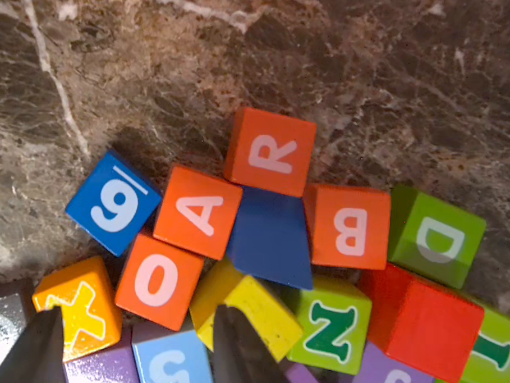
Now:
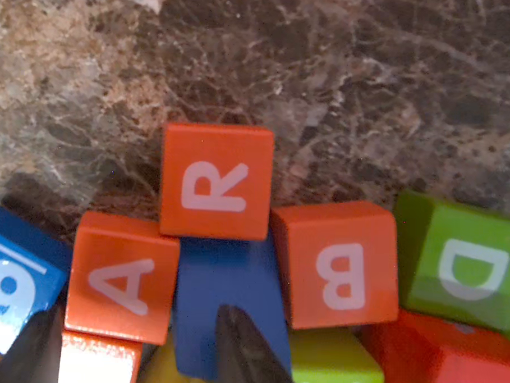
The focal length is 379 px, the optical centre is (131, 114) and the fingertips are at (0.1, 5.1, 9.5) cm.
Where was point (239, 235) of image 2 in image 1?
[284, 191]
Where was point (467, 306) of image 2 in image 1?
[433, 267]
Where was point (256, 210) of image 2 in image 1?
[298, 175]
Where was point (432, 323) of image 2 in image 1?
[407, 273]
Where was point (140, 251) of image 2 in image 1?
[215, 190]
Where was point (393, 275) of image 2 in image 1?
[385, 236]
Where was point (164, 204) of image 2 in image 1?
[236, 160]
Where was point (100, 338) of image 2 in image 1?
[177, 249]
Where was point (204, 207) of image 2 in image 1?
[263, 166]
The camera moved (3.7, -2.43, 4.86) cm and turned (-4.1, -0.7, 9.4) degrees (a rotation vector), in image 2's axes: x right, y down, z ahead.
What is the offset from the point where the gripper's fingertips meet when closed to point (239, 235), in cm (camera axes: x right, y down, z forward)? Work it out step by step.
Same point in image 1: (284, 191)
Lens distortion: small
Corrected for the turn = (284, 191) rotated by (4.1, 0.7, -9.4) degrees = (296, 137)
Parallax in y = 137 − 235 = -98 px
Pixels from centre = 137 − 114 = 23 px
Depth = (focal length × move down − pixels from centre × move ahead) / parallax = (379 × (-2.43) − 23 × 4.86) / (-98) = (-920.97 − 111.78) / (-98) = -1032.75 / (-98) = 10.5 cm
Right of the camera ≈ 3.0 cm
Down from the camera ≈ 3.1 cm
From the fingertips = (right, down, depth) − fingertips = (3.0, 3.1, 10.5) − (0.1, 5.1, 9.5) = (2.9, -2.0, 1.0) cm
Between the fingers? no
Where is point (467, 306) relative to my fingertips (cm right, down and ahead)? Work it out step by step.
Same point in image 1: (433, 267)
Lens distortion: small
Corrected for the turn = (433, 267) rotated by (4.1, 0.7, -9.4) degrees = (453, 187)
Parallax in y = 187 − 306 = -119 px
Pixels from centre = 187 − 114 = 73 px
Depth = (focal length × move down − pixels from centre × move ahead) / parallax = (379 × (-2.43) − 73 × 4.86) / (-119) = (-920.97 − 354.78) / (-119) = -1275.75 / (-119) = 10.7 cm
Right of the camera ≈ 9.5 cm
Down from the camera ≈ 5.1 cm
From the fingertips = (right, down, depth) − fingertips = (9.5, 5.1, 10.7) − (0.1, 5.1, 9.5) = (9.4, 0.0, 1.2) cm
Between the fingers? no
